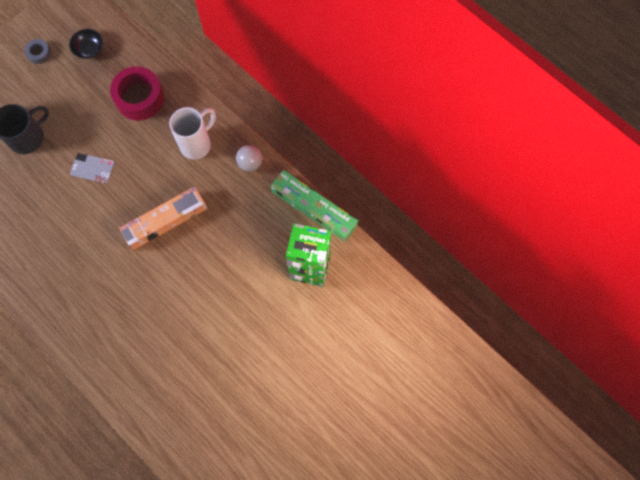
**Question:** What depth does the camera see the card near <91, 168> at (meters)?
**Answer:** Around 1.62 metres

**Question:** Estimate how far from the lens the mug near <17, 123> is. I need it in meters.
**Answer:** Around 1.64 metres

**Question:** Can you tell if the spot at <184, 134> is closer to the camera than the spot at <307, 264>?
**Answer:** Nope

**Question:** What's the as-the-crow-flies distance from the mug near <17, 123> to the card near <91, 168> (meters)?
**Answer:** Around 0.20 metres

